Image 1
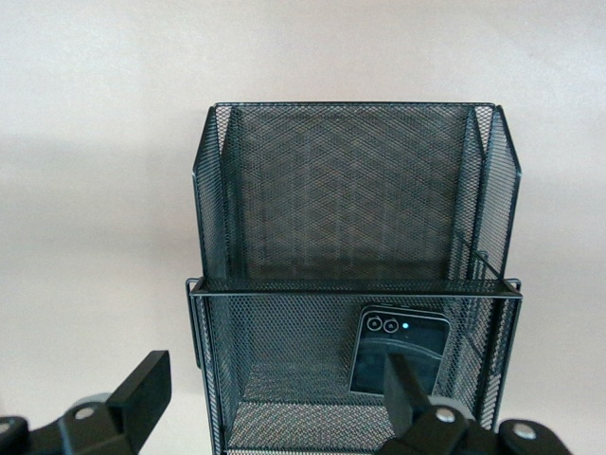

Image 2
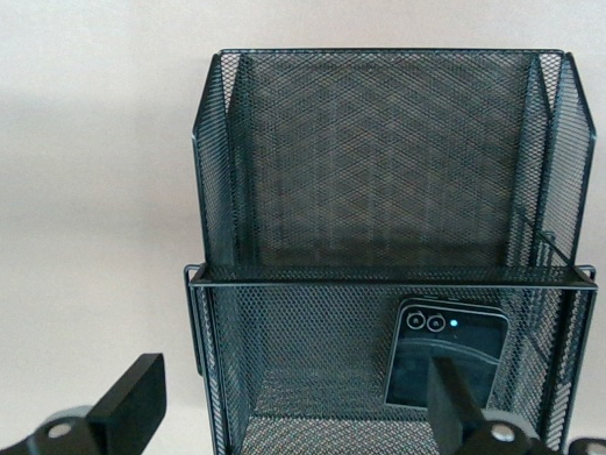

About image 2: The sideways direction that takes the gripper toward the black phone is right.
